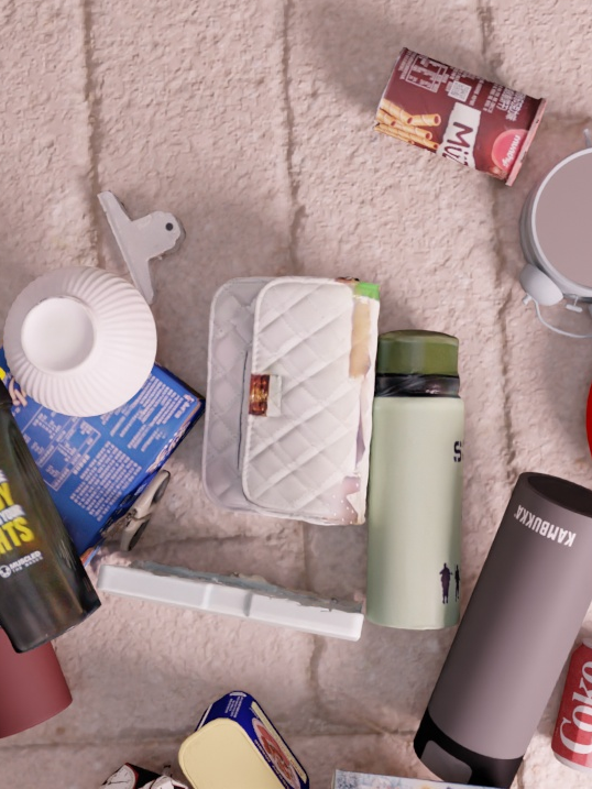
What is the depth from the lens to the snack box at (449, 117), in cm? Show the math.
Edge pixels: (387, 84), (531, 144)
Actual size across the view ≈ 12.4 cm
Size in the image = √((531 − 387)² + (144 − 84)²) = 156 px
Focal length ≈ 1010 px
Depth = focal length × actual size ÷ size in the image = 1010 × 12.4 ÷ 156 = 80.3 cm
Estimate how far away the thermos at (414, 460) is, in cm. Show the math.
Edge pixels: (418, 330), (412, 629)
Actual size across the view ≈ 23.8 cm
Size in the image = √((418 − 412)² + (629 − 330)²) = 299 px
Depth = focal length × actual size ÷ size in the image = 1010 × 23.8 ÷ 299 = 80.4 cm
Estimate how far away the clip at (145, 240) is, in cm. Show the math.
Edge pixels: (104, 190), (153, 303)
Actual size across the view ≈ 10.2 cm
Size in the image = √((153 − 104)² + (303 − 190)²) = 123 px
Depth = focal length × actual size ÷ size in the image = 1010 × 10.2 ÷ 123 = 83.8 cm
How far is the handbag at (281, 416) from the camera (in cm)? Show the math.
Edge pixels: (290, 276), (290, 519)
Actual size across the view ≈ 19.2 cm
Size in the image = 519 − 276 = 243 px
Depth = focal length × actual size ÷ size in the image = 1010 × 19.2 ÷ 243 = 79.8 cm
